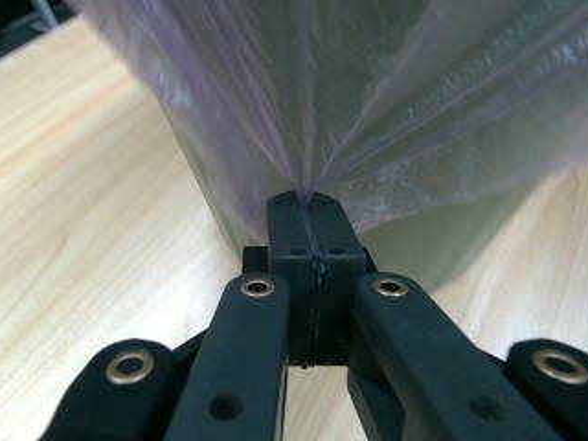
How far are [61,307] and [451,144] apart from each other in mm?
200

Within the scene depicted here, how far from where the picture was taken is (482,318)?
189 mm

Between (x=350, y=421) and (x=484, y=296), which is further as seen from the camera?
(x=484, y=296)

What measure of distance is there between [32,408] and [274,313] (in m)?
0.17

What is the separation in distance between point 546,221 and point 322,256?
7.43 inches

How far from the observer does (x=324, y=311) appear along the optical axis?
0.09 meters

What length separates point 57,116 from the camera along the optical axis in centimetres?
30.8

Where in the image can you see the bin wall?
[467,239]

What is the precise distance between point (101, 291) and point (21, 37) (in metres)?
2.15

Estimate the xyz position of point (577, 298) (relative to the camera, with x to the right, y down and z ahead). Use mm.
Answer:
(132, 36, 193)

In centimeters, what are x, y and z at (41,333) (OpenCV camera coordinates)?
(-12.8, 5.7, 19.3)

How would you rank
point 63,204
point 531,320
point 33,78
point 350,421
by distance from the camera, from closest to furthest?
1. point 350,421
2. point 531,320
3. point 63,204
4. point 33,78

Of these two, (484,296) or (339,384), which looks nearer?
(339,384)

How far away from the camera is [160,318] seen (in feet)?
0.64

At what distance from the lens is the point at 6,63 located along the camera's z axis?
36.8cm

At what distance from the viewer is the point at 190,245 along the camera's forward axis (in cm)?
22.2

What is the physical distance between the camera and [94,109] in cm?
31.1

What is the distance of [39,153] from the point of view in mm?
280
